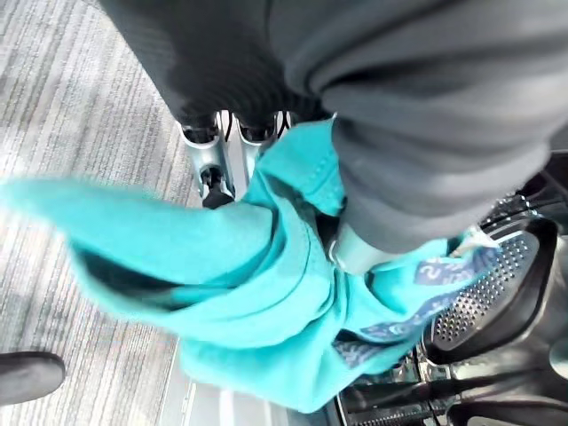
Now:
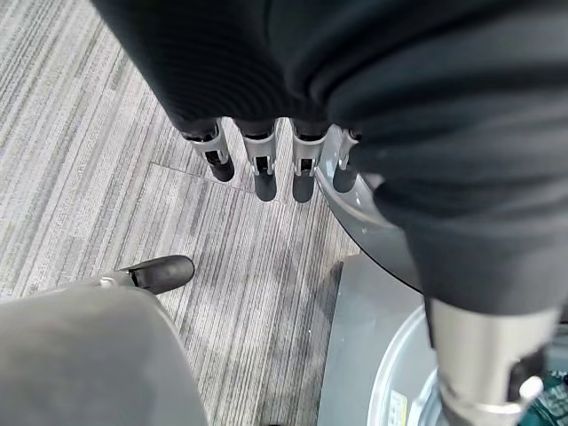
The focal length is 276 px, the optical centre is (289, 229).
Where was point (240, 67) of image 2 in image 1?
on the gripper
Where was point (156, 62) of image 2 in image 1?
on the gripper
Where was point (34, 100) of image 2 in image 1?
out of view
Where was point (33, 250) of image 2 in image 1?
out of view
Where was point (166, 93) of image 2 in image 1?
on the gripper
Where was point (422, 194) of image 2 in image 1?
on the gripper
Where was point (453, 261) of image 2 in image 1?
on the gripper
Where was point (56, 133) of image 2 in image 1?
out of view
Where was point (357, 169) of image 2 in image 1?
on the gripper
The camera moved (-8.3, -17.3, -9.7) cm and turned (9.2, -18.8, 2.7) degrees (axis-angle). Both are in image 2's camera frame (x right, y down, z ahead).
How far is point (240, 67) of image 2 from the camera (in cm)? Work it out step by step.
Match in image 1: it moves with the camera, so can't triangulate
Estimated depth ≈ 6.5 cm
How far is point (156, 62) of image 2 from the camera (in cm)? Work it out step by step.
Match in image 1: it moves with the camera, so can't triangulate
Estimated depth ≈ 6.2 cm
